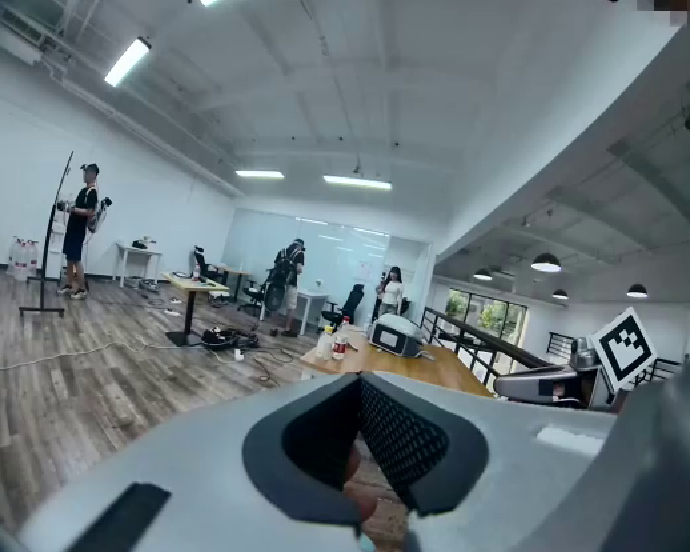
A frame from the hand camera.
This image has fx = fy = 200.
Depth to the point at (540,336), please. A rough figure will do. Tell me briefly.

It's roughly 17 ft from the lens.

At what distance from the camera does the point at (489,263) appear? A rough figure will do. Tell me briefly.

That's 18 ft.

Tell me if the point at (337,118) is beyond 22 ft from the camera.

no

